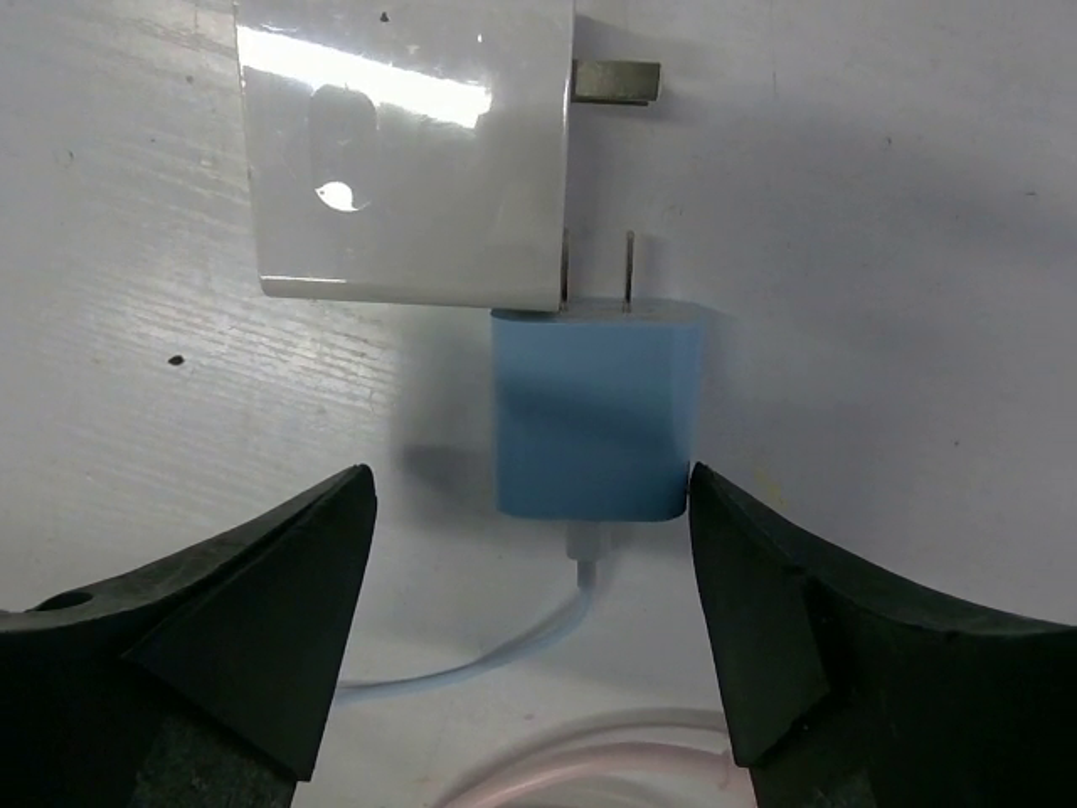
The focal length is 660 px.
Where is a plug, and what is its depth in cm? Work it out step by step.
Pixel: (593, 413)
Endpoints: (493, 377), (699, 377)
Size in pixels = 699 - 493 = 206 px
Actual size ≈ 4.0 cm
Distance = focal length × actual size / size in pixels = 660 × 4.0 / 206 = 12.8 cm
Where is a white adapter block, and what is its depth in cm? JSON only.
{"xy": [404, 152], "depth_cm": 11.2}
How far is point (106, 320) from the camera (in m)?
0.15
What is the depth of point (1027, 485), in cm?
16.0
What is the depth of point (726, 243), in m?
0.14
